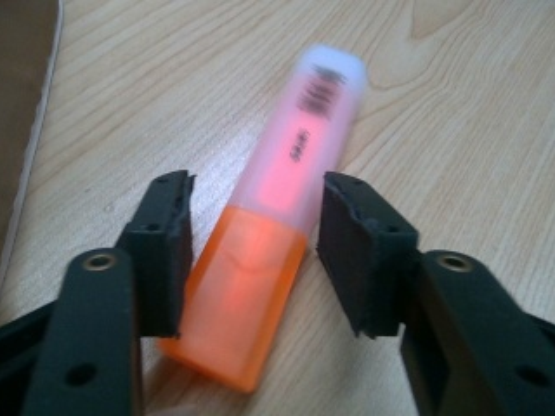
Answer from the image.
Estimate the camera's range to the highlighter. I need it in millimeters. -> 98 millimetres
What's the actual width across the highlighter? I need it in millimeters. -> 23 millimetres
